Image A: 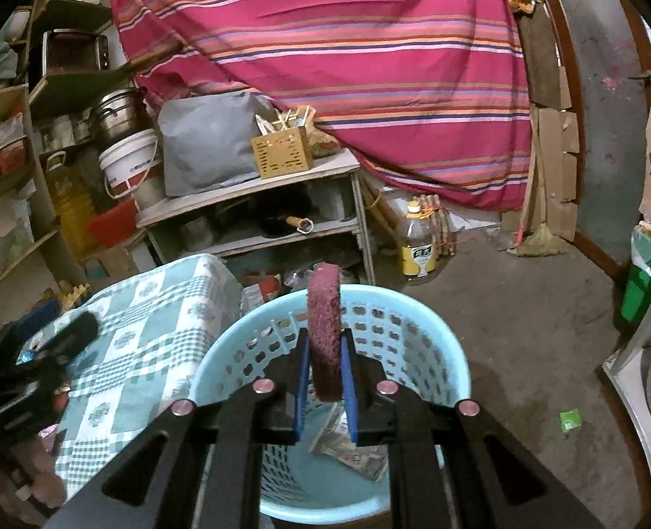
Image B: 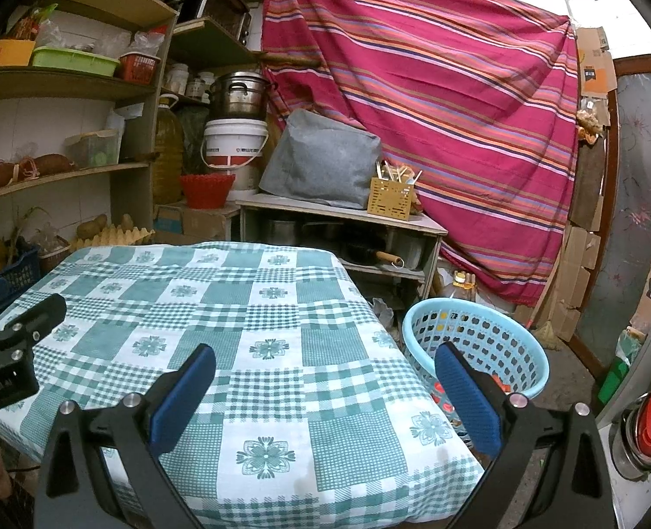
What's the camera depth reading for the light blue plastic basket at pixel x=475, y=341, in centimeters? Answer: 44.4
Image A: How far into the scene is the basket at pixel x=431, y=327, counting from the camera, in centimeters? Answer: 24.1
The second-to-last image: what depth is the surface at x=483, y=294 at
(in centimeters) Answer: 93.2
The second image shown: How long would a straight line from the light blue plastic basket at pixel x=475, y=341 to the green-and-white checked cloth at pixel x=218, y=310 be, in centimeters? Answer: 46.1
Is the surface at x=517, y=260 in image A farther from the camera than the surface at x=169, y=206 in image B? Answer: yes
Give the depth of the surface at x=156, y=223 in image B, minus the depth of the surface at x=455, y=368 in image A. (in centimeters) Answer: 69.1
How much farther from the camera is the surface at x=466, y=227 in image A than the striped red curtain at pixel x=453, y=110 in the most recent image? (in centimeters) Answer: 26.4
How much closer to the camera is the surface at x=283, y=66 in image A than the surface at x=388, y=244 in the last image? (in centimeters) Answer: 28.1
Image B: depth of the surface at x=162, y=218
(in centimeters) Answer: 87.8
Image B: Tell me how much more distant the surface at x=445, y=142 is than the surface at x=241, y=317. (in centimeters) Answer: 70.8
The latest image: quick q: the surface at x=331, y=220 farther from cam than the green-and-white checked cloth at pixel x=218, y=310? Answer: yes
